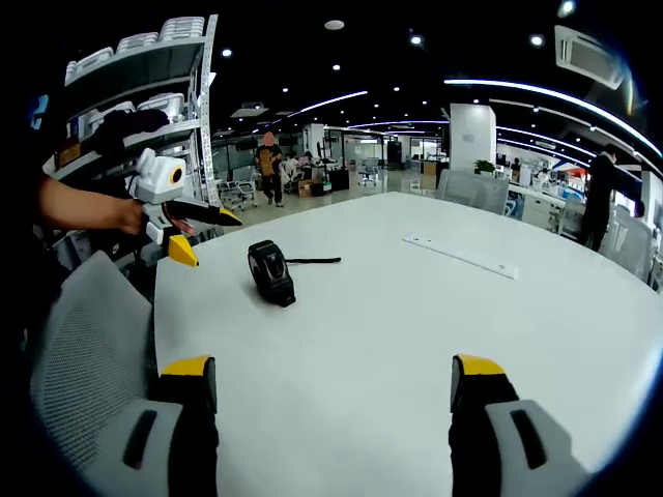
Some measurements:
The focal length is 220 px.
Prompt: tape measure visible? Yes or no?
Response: yes

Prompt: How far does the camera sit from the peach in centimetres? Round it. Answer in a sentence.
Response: There isn't a peach in this view.

